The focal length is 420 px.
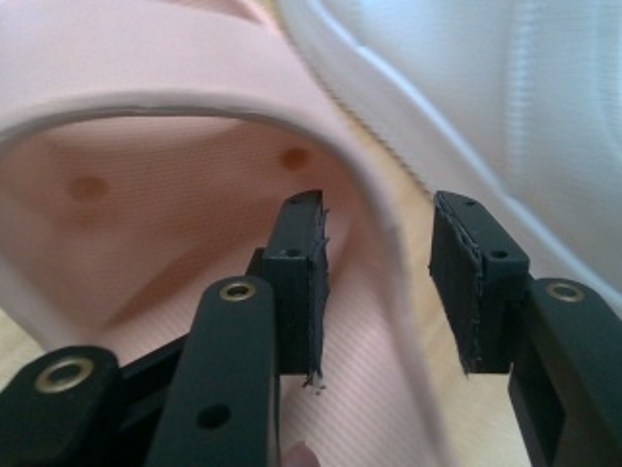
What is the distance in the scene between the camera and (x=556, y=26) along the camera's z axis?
10.1 cm

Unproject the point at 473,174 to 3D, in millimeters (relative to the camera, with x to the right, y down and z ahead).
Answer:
(55, -20, 138)

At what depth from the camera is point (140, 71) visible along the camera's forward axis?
0.085m

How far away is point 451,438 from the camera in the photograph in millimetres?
129

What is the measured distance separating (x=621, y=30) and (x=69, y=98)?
0.389 feet

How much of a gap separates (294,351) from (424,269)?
8.6 cm

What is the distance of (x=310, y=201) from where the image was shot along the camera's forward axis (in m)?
0.103

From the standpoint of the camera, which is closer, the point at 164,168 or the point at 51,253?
the point at 51,253

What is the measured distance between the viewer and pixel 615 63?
0.093 m

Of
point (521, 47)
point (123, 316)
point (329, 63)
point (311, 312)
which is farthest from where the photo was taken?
point (329, 63)

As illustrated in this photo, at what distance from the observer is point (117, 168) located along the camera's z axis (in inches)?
5.59

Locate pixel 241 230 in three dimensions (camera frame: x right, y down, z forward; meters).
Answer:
(-0.024, -0.001, 0.156)

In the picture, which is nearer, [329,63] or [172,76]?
[172,76]

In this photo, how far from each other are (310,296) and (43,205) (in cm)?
8.3

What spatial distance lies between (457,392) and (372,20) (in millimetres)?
134

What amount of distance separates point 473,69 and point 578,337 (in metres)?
0.094

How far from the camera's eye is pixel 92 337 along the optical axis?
128 millimetres

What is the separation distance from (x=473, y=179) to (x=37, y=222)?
12.9 centimetres

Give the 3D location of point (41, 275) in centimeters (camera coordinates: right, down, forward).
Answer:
(-7.1, 1.1, 11.8)

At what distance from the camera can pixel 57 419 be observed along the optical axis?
2.14 inches

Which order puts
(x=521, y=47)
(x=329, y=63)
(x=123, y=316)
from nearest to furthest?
(x=521, y=47) < (x=123, y=316) < (x=329, y=63)

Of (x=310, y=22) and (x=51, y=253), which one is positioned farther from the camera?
(x=310, y=22)

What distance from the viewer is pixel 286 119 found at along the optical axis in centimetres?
9.1
